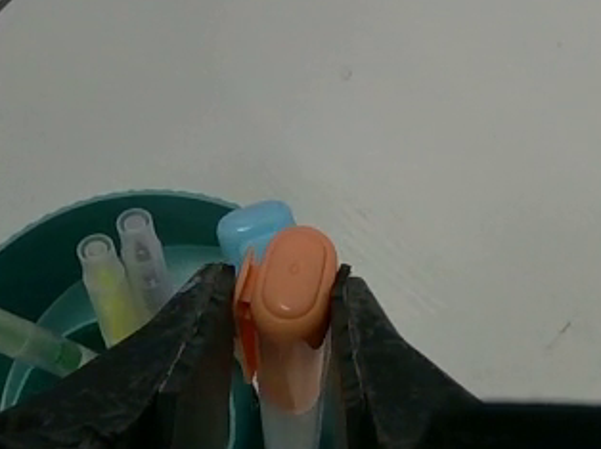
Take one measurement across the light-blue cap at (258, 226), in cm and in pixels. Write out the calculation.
Actual span ~ 2.4 cm
Edges: (220, 249), (289, 209)
Span in pixels = sqrt((289 - 220)**2 + (249 - 209)**2) = 80 px
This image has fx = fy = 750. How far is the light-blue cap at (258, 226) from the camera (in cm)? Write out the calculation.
Distance from the camera = focal length * actual span / span in pixels = 750 * 2.4 / 80 = 22.5 cm
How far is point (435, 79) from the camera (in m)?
0.36
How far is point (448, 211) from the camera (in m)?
0.34
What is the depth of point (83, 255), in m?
0.17
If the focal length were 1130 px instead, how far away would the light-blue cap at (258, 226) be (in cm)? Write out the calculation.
Distance from the camera = focal length * actual span / span in pixels = 1130 * 2.4 / 80 = 33.9 cm
